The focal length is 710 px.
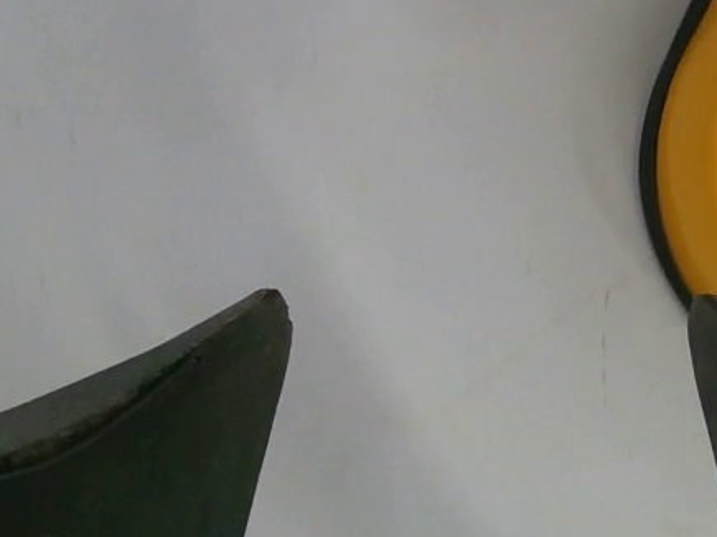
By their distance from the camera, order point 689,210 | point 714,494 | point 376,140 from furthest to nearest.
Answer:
1. point 376,140
2. point 714,494
3. point 689,210

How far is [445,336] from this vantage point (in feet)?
1.084

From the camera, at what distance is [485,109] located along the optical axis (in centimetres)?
31.7

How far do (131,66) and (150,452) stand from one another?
1.115ft

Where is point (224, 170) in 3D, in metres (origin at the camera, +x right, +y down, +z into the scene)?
(-0.066, -0.051, 0.377)

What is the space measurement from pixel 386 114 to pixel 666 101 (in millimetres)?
130

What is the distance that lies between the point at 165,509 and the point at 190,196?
29.7cm

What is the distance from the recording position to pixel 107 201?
0.408m

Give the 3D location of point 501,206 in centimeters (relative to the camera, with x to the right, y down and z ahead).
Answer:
(6.5, -2.8, 31.6)

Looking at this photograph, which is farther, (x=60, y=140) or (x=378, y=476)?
(x=60, y=140)

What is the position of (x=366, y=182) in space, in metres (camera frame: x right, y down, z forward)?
(0.005, -0.042, 0.344)

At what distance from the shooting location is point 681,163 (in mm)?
261

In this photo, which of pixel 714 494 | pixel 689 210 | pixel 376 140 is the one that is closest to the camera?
pixel 689 210

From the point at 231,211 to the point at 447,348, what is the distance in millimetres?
132

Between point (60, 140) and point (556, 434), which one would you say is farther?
point (60, 140)

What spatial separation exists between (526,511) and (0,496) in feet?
0.928

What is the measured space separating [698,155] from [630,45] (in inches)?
2.63

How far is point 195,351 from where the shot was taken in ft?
0.378

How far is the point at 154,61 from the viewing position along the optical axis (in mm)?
392

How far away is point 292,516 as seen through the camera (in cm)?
36.9

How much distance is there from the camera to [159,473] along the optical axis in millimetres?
102

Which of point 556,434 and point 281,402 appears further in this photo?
point 281,402

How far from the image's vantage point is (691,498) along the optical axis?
28.6 centimetres
